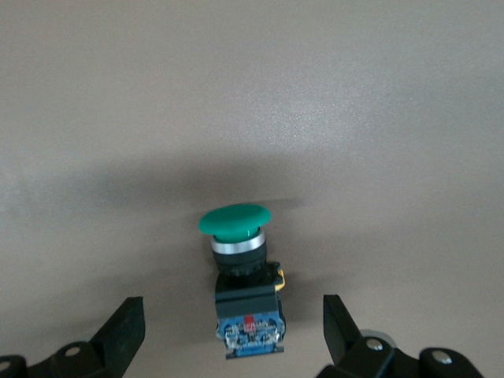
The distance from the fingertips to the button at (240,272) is 0.6 in.
